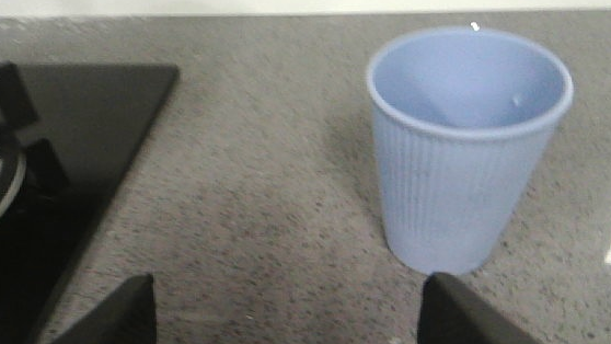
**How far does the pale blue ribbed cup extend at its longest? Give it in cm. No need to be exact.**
approx. 11 cm

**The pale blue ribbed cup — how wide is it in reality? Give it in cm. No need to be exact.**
approx. 7 cm

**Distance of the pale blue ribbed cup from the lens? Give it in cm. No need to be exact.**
approx. 27 cm

